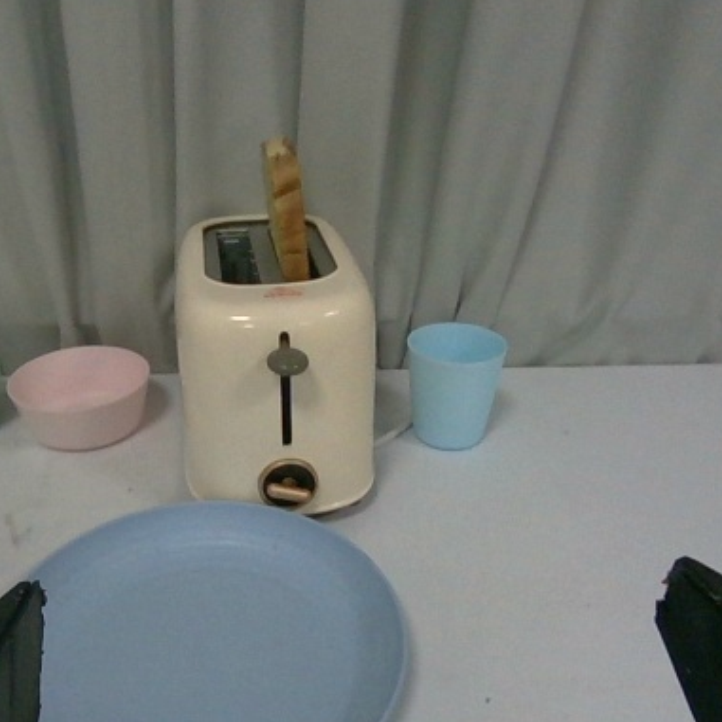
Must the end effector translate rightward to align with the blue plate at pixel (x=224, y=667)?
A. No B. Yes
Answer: A
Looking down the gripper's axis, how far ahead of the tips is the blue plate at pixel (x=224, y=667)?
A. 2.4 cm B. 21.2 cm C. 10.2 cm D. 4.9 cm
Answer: B
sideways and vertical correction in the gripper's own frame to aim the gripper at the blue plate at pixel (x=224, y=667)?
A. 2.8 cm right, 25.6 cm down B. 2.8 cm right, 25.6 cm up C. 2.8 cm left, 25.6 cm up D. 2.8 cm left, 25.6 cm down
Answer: D
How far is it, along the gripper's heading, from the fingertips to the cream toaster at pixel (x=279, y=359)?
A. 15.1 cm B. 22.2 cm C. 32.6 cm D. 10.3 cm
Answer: C
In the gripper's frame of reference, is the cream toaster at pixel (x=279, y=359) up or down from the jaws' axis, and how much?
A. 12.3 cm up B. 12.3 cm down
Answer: B
